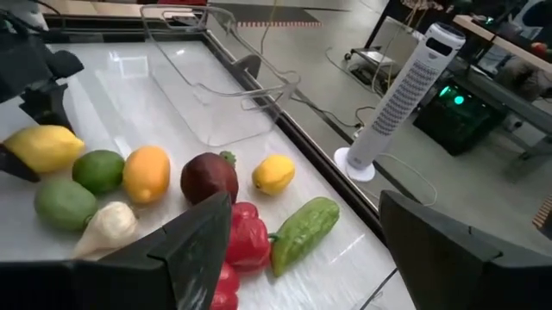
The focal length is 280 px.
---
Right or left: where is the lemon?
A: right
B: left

B

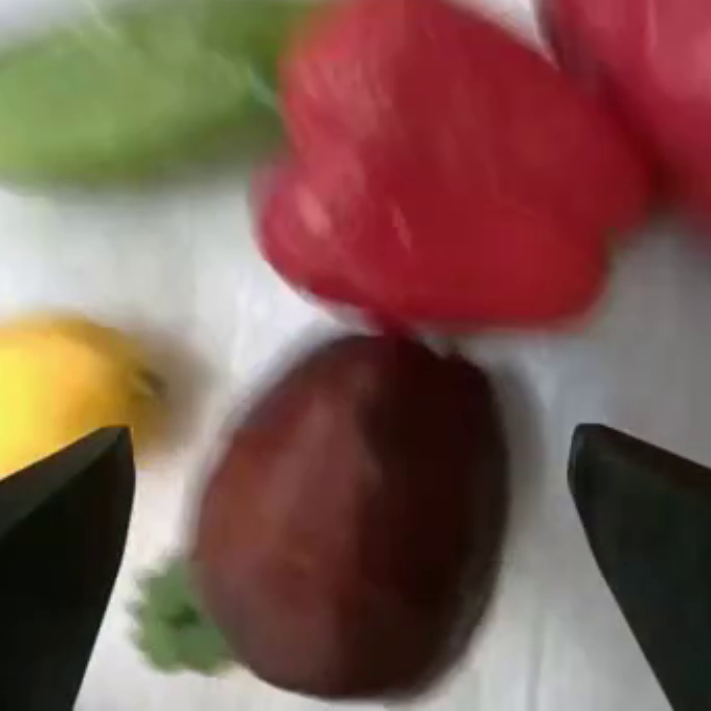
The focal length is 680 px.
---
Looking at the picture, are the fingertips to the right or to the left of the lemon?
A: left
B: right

B

